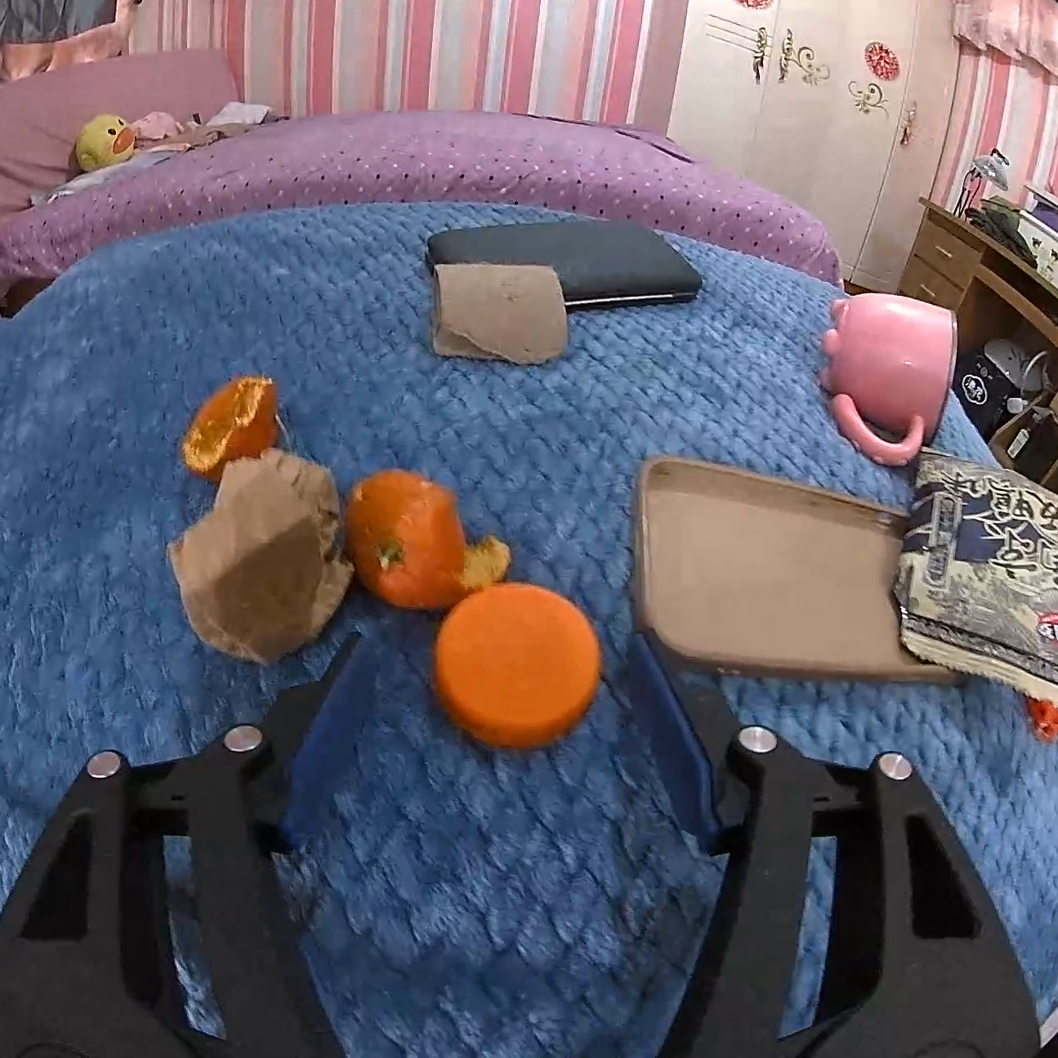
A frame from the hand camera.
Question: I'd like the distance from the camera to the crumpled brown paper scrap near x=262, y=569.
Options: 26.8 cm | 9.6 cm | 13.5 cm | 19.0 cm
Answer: 9.6 cm

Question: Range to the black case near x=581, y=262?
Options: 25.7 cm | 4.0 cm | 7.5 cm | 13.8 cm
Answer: 25.7 cm

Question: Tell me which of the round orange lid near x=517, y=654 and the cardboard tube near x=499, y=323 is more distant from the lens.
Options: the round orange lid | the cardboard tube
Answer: the cardboard tube

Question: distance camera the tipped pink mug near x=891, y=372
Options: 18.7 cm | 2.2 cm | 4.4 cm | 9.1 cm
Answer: 18.7 cm

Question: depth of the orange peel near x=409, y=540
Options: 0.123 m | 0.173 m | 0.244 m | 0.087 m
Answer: 0.123 m

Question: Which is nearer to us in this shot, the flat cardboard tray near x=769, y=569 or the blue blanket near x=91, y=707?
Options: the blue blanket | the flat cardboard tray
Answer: the blue blanket

